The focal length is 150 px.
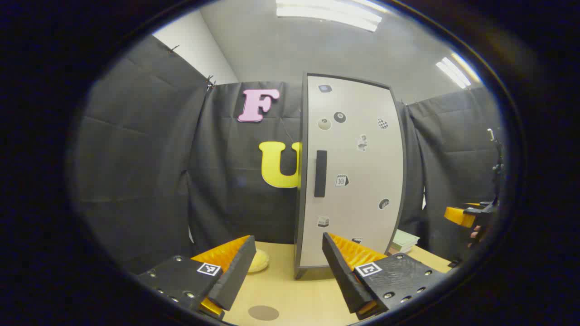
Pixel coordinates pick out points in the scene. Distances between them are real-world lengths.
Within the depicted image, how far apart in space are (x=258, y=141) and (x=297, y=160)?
288 millimetres

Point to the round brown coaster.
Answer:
[263,312]

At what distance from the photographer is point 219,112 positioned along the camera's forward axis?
91.8 centimetres

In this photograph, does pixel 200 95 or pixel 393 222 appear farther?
pixel 200 95

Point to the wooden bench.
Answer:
[290, 290]

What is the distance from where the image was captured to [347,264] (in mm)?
76

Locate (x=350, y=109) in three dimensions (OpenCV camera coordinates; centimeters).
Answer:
(20.9, -21.8, 42.5)

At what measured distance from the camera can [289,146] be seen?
90.6cm

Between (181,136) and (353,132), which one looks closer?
(353,132)

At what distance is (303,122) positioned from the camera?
43.0 centimetres

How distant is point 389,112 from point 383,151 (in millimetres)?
194

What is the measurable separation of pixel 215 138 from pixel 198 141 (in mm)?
134

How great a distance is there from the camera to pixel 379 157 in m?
0.416

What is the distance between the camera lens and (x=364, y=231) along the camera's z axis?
40.6 centimetres

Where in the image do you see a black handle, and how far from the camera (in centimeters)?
[321, 174], 39.8 centimeters

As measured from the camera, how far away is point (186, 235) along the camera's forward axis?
0.681 metres

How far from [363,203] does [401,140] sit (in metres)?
0.302

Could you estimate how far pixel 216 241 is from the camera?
0.804m

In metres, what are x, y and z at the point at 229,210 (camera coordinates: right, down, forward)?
(-0.388, 0.328, 0.845)

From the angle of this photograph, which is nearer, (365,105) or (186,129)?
(365,105)
